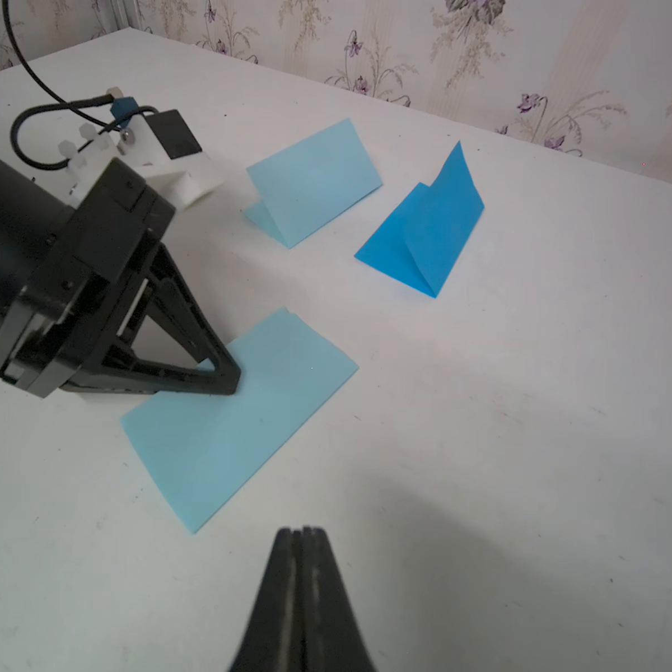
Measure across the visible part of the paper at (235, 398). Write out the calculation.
Physical size ≈ 11.9 cm
Edges: (154, 479), (308, 326)
Apparent size = √((308 - 154)² + (479 - 326)²) = 217 px
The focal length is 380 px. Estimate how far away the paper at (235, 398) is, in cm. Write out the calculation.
Depth = focal length · physical size / apparent size = 380 · 11.9 / 217 = 20.8 cm
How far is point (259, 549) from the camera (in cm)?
16.6
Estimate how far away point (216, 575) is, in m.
0.160
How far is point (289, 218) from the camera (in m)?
0.290
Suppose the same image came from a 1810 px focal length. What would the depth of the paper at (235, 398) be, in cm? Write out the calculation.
Depth = focal length · physical size / apparent size = 1810 · 11.9 / 217 = 99.3 cm
